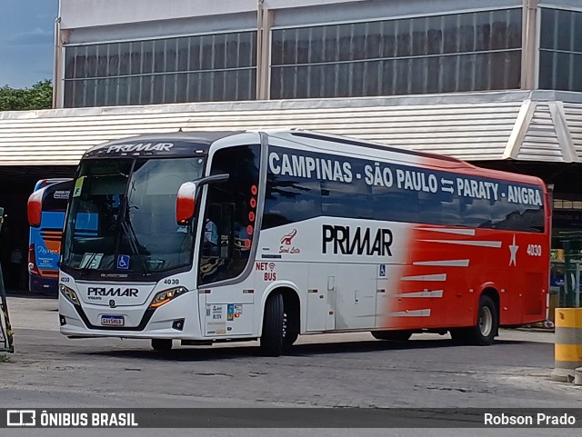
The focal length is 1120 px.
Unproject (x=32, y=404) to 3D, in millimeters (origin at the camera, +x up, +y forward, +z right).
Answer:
(-1843, 11031, -2558)

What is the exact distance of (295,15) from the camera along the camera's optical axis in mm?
34469

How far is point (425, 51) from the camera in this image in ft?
105

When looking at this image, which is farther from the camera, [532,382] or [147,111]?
[147,111]

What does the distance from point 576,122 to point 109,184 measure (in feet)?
50.6

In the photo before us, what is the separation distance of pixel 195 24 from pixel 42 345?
1926 centimetres

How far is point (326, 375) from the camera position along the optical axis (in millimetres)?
14953

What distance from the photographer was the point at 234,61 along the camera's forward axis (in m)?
35.5

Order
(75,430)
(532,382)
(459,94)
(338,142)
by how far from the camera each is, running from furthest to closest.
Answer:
(459,94)
(338,142)
(532,382)
(75,430)

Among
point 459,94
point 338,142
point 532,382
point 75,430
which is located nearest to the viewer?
point 75,430

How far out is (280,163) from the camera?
57.4 feet

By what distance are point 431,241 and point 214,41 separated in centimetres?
1706

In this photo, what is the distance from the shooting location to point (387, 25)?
1293 inches

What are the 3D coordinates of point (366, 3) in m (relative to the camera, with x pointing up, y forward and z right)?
(6.42, 33.22, 2.26)

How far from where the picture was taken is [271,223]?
56.4ft

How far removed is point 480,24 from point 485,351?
12798mm

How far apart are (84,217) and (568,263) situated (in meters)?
8.42

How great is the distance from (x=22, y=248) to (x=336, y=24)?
688 inches

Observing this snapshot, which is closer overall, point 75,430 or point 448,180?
point 75,430

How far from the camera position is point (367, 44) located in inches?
1305

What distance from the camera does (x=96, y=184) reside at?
16812mm

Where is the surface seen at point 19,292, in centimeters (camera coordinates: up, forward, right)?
(-281, 4259, -1036)

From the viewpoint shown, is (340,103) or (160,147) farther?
(340,103)
